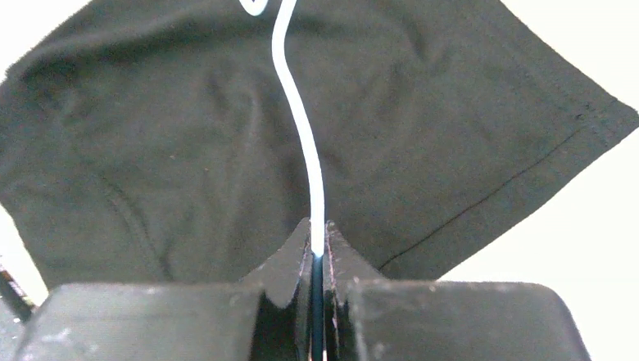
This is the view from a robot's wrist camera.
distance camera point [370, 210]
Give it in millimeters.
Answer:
206 mm
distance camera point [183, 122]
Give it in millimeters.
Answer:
246 mm
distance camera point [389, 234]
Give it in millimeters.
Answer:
201 mm
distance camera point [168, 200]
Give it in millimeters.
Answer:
234 mm
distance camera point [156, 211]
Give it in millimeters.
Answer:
233 mm
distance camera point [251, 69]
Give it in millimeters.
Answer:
245 mm
